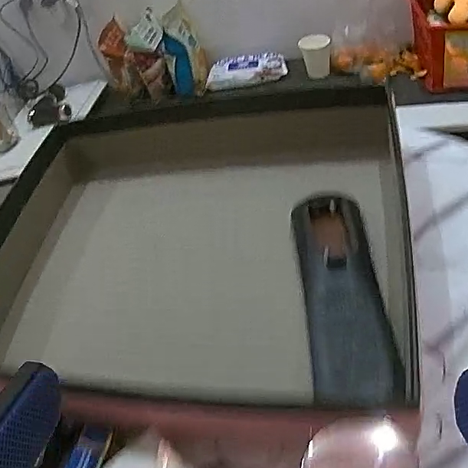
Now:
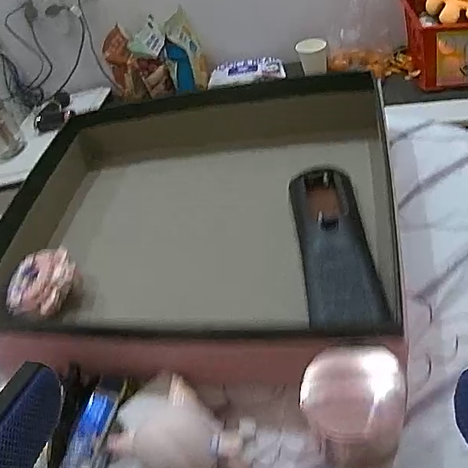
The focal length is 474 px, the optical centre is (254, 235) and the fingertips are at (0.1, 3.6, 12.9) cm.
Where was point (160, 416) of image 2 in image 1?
out of view
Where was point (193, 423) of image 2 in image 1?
out of view
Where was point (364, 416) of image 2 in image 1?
out of view
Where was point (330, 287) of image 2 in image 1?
[336, 337]
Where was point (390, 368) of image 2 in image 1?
[402, 445]
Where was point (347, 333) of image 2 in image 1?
[355, 405]
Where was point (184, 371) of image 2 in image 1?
[173, 430]
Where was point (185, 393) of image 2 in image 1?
[173, 460]
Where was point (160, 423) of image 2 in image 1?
out of view
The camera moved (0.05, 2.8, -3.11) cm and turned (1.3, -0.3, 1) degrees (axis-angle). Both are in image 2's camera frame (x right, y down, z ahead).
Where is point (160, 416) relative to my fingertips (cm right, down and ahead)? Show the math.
Same point in image 1: out of view, so can't triangulate
Depth by eye ≈ 19.7 cm
Right of the camera ≈ -4.2 cm
Down from the camera ≈ 8.1 cm
Offset = (right, down, depth) − fingertips = (-4.2, 8.1, 19.7) − (0.1, 3.6, 12.9) = (-4.3, 4.5, 6.8) cm
Would the fingertips close on that exact spot? no
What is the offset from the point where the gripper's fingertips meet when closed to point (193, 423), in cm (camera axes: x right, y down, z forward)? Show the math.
Same point in image 1: out of view, so can't triangulate
Depth by eye ≈ 19.5 cm
Right of the camera ≈ -2.7 cm
Down from the camera ≈ 8.3 cm
Offset = (right, down, depth) − fingertips = (-2.7, 8.3, 19.5) − (0.1, 3.6, 12.9) = (-2.8, 4.7, 6.6) cm
Would the fingertips close on that exact spot? no
